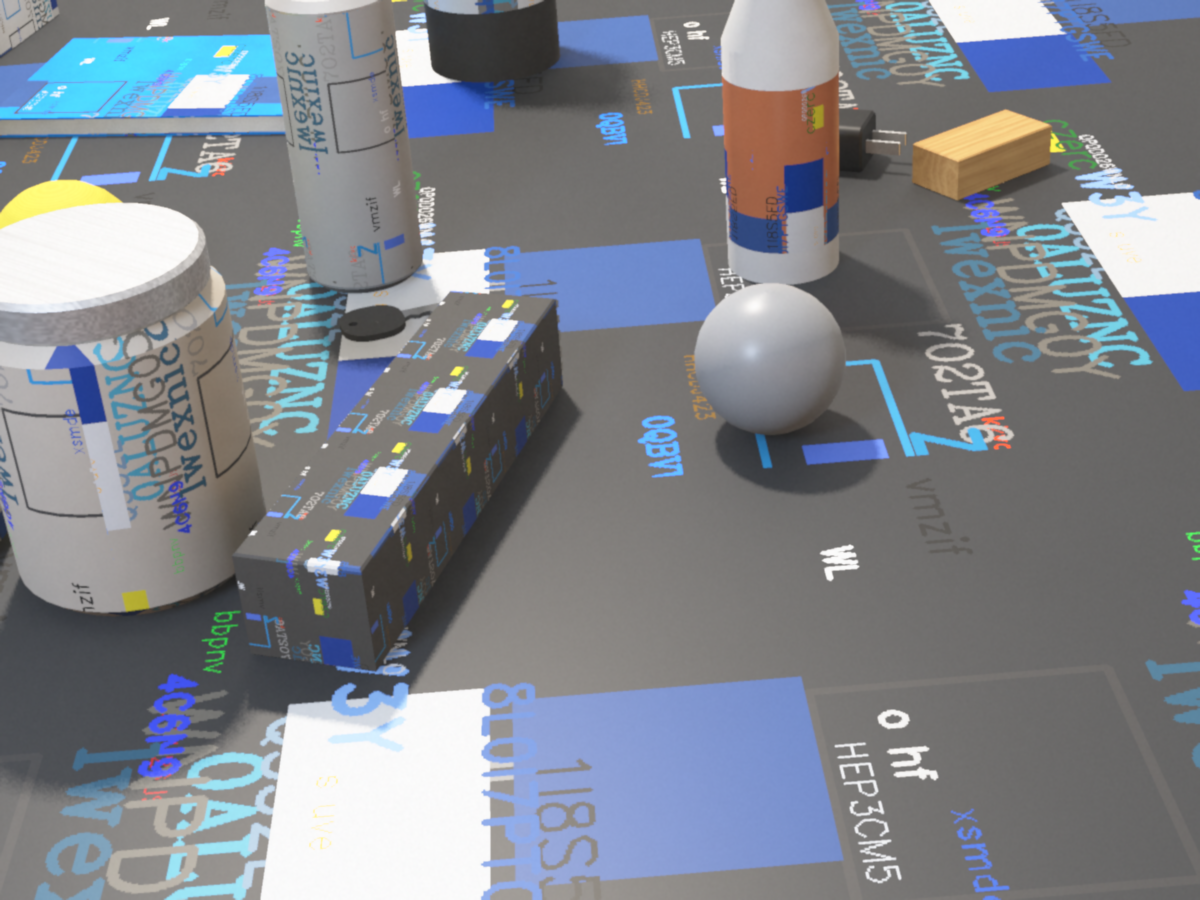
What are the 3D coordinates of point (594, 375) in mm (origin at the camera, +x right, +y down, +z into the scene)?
(-2, -30, 772)

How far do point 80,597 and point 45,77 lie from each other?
0.555 meters

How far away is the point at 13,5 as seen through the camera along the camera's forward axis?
118.4cm

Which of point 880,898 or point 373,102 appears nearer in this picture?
point 880,898

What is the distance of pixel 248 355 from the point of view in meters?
0.807

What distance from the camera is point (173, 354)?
0.604 metres

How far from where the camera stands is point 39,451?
60.9cm

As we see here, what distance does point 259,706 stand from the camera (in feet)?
1.965

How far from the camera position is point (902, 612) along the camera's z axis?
620 mm

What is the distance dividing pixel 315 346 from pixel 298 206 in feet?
0.240

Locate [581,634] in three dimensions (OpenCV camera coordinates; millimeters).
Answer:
(-6, 60, 621)

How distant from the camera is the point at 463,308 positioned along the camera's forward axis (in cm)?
74.2

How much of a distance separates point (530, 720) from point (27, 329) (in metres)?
0.197

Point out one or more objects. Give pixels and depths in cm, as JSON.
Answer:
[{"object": "jar", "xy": [121, 411], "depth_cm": 60.2}, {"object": "ball", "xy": [770, 359], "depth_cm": 68.6}]

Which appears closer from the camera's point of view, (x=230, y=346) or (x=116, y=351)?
(x=116, y=351)

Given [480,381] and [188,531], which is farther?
[480,381]

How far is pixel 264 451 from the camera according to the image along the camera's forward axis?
2.416ft

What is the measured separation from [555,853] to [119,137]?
634 mm
